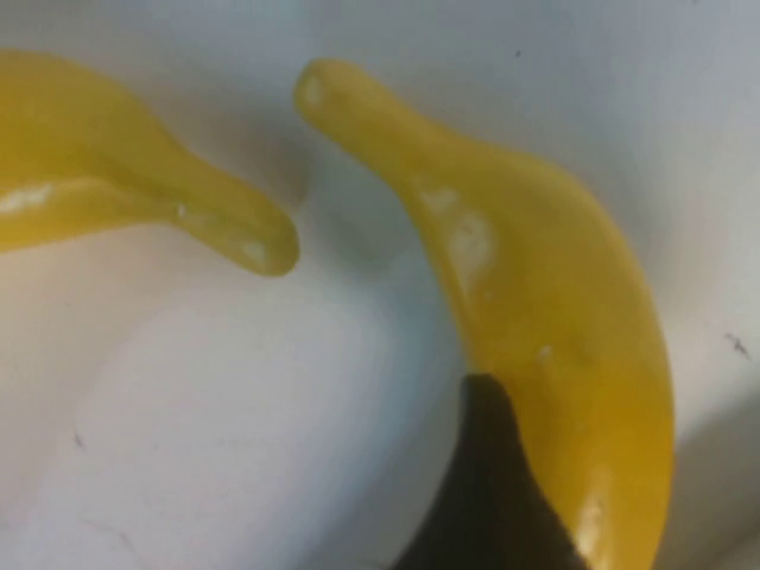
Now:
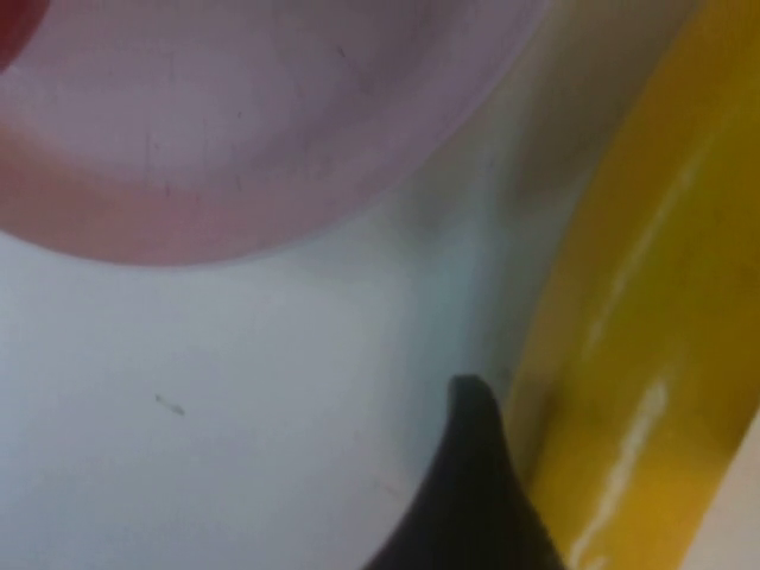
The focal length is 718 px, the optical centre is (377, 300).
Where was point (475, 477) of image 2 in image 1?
on the gripper
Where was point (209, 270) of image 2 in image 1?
out of view
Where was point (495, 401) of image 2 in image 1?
on the gripper
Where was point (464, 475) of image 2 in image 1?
on the gripper
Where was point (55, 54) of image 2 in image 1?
out of view
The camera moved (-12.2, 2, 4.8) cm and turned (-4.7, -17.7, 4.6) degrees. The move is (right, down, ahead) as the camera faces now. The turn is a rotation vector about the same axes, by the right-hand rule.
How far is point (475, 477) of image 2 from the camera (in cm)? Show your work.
Match in image 1: it moves with the camera, so can't triangulate
Depth ≈ 8.3 cm
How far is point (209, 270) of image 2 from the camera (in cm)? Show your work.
Match in image 1: out of view, so can't triangulate
Depth ≈ 18.4 cm
